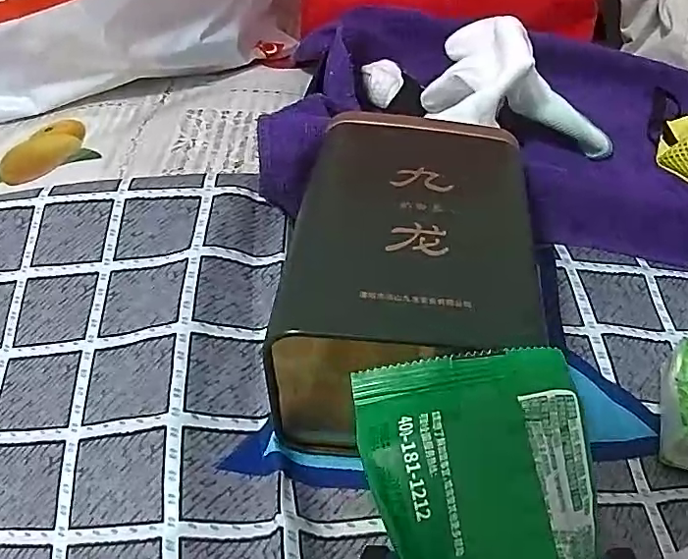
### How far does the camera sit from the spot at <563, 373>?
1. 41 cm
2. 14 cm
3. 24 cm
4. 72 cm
2

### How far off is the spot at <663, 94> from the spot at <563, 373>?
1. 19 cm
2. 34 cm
2

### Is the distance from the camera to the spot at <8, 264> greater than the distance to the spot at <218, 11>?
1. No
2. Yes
1

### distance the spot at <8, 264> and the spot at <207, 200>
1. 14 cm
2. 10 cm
2

